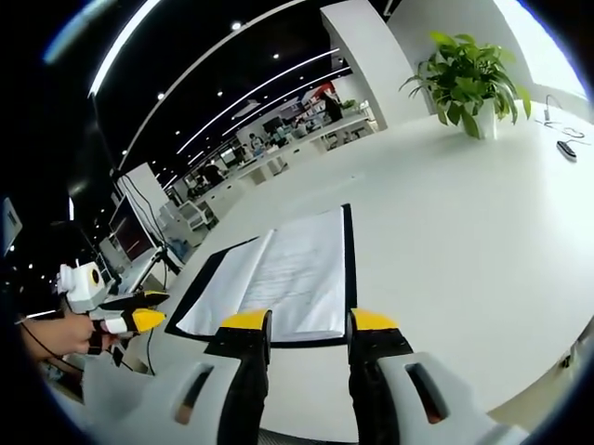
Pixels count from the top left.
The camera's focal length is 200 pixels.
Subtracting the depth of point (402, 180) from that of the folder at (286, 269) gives -7 cm.
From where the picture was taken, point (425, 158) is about 44 cm away.
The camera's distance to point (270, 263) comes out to 38 cm.
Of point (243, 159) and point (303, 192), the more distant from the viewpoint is point (243, 159).
